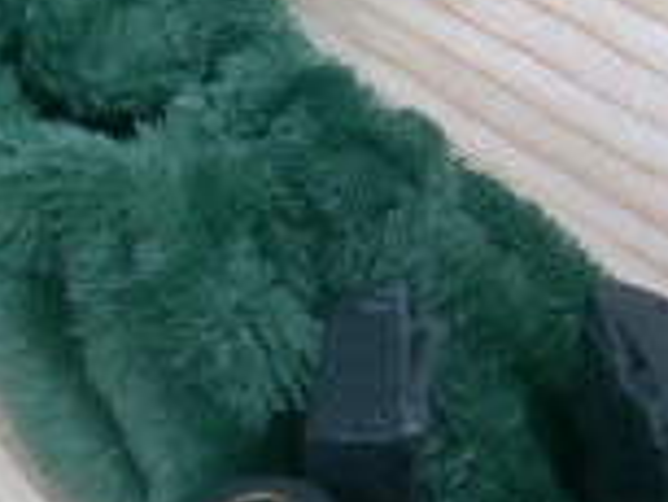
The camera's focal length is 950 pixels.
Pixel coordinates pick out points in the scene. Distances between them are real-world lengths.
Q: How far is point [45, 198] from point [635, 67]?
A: 9.2 centimetres
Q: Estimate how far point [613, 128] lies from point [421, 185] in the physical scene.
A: 5.5 centimetres
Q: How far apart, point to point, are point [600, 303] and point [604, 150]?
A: 5.2 centimetres
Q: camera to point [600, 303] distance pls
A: 9.1 centimetres
